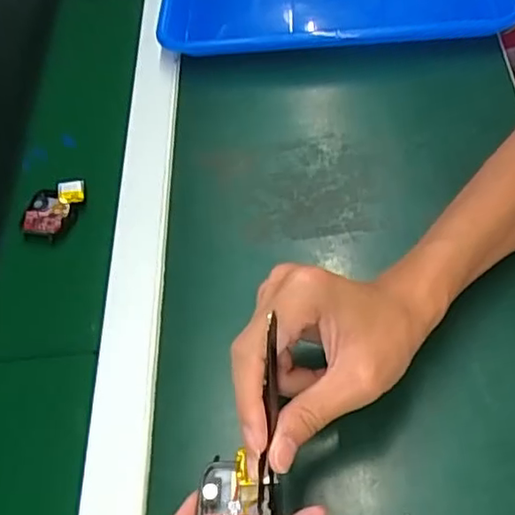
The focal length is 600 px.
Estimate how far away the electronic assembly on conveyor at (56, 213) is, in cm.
48.2
